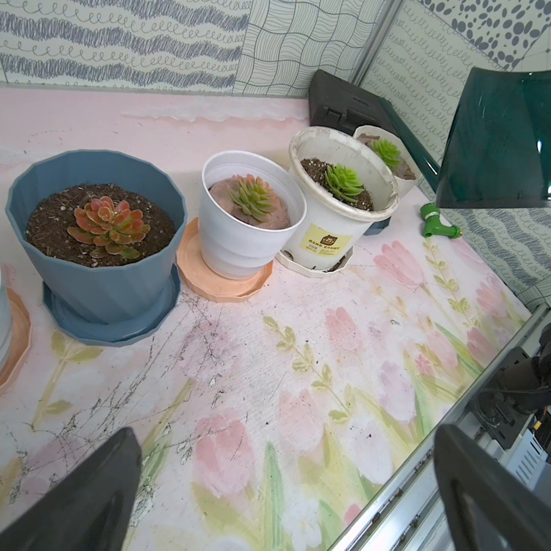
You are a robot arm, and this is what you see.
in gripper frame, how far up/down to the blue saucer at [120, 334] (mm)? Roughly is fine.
122 millimeters down
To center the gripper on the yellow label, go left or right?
right
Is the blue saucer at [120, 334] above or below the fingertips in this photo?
above
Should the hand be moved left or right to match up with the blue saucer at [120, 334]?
left
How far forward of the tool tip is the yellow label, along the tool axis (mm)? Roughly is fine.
342 millimeters
